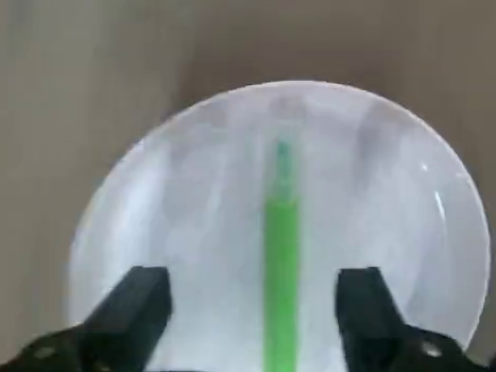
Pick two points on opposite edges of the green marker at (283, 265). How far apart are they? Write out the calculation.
True span ≈ 1.6 cm
Edge pixels: (264, 265), (298, 265)
Span in pixels = 298 - 264 = 34 px
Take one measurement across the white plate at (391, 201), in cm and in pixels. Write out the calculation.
True span ≈ 18.2 cm
Edge pixels: (75, 239), (488, 239)
Span in pixels = 488 - 75 = 413 px
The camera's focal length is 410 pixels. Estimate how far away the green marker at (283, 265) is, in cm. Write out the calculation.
Depth = focal length × true span / span in pixels = 410 × 1.6 / 34 = 19.3 cm
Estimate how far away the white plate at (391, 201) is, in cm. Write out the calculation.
Depth = focal length × true span / span in pixels = 410 × 18.2 / 413 = 18.1 cm
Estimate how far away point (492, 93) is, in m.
0.19
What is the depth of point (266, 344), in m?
0.19
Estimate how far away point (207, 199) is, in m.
0.17
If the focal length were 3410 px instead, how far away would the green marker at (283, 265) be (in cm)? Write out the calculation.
Depth = focal length × true span / span in pixels = 3410 × 1.6 / 34 = 160.5 cm
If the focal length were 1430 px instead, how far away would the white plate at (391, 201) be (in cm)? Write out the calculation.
Depth = focal length × true span / span in pixels = 1430 × 18.2 / 413 = 63.0 cm
